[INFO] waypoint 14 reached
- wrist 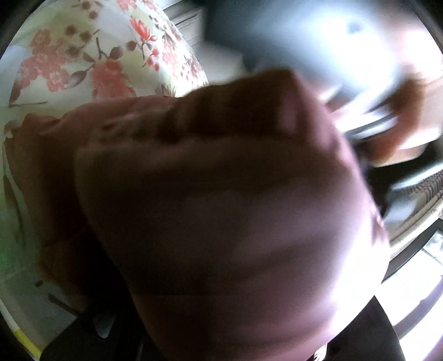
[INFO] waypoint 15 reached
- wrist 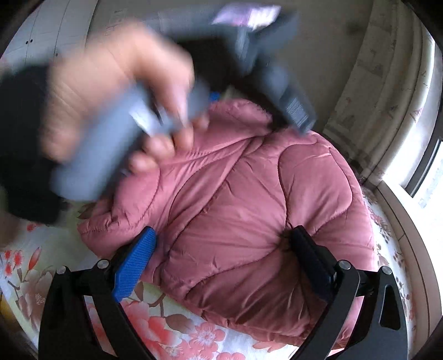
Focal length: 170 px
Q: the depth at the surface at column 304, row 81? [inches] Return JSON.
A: {"value_in": 34.8}
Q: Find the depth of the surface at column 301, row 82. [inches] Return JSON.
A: {"value_in": 35.2}
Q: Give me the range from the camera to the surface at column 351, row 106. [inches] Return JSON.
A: {"value_in": 25.4}
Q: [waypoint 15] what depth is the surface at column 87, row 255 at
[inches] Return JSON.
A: {"value_in": 4.6}
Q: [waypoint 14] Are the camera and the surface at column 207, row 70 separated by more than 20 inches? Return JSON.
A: {"value": true}
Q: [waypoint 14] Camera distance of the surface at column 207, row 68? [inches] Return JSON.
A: {"value_in": 44.5}
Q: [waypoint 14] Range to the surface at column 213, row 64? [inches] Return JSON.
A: {"value_in": 44.3}
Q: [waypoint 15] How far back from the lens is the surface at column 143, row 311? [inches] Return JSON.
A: {"value_in": 4.1}
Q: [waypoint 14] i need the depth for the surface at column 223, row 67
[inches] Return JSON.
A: {"value_in": 44.0}
